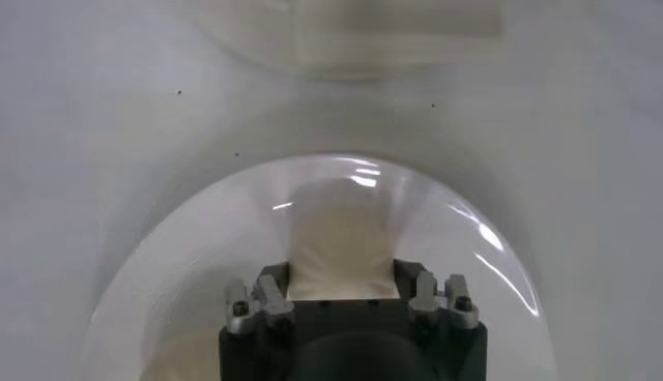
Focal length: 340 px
I'm wondering how far point x=441, y=191 is from point x=539, y=229.
1) 5.8 cm
2) 10.0 cm
2) 10.0 cm

What's the camera's distance to point x=561, y=301?
1) 18.3 cm
2) 27.1 cm
3) 40.1 cm
2) 27.1 cm

Distance between point x=463, y=25 and point x=385, y=321 please
1) 38.2 cm
2) 24.2 cm
2) 24.2 cm

distance from point x=160, y=322 to point x=561, y=301?
1) 71.6 cm
2) 19.5 cm
3) 30.1 cm
4) 46.4 cm
3) 30.1 cm

Please report the distance between the lens and point x=441, y=191.
1) 23.8 cm
2) 11.6 cm
3) 48.6 cm
4) 99.4 cm
1) 23.8 cm

Who's closer to the camera, point x=385, y=321 or point x=539, y=229?
1) point x=385, y=321
2) point x=539, y=229
1) point x=385, y=321

State how much farther from the camera point x=160, y=322 is than point x=348, y=330.
1) 4.0 cm
2) 7.6 cm
2) 7.6 cm

From where this photo was taken, how far away is point x=463, y=25?
1) 59.1 cm
2) 40.2 cm
3) 27.3 cm
4) 18.5 cm
3) 27.3 cm

